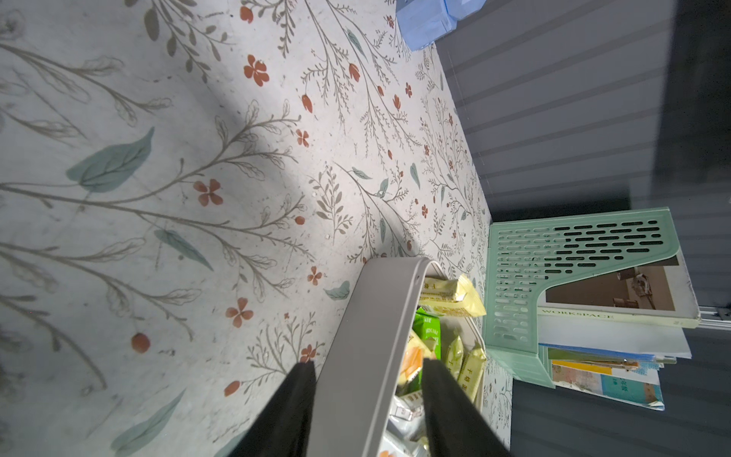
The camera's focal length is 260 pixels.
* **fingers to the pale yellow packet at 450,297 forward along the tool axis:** 10 cm
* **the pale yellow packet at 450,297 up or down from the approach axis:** Down
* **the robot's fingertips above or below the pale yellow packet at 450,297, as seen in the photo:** Below
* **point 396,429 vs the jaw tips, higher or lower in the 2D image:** Lower
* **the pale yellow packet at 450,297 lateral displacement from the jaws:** Right: 7 cm
